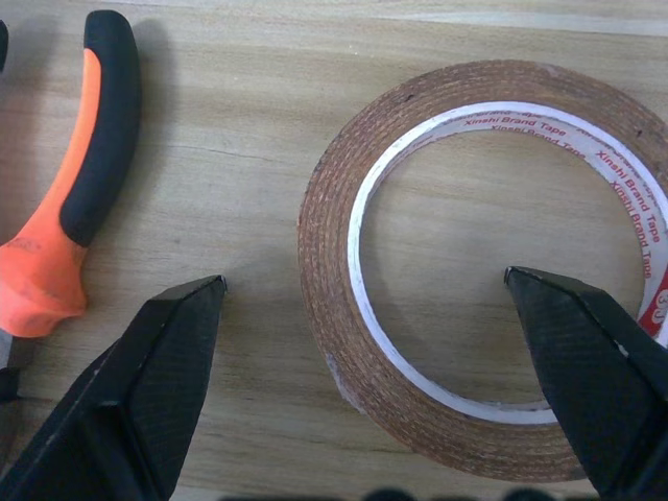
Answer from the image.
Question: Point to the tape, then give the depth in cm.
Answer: column 334, row 314, 10.0 centimeters

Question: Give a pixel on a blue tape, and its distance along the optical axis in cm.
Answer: I don't see the blue tape anywhere in the frame.

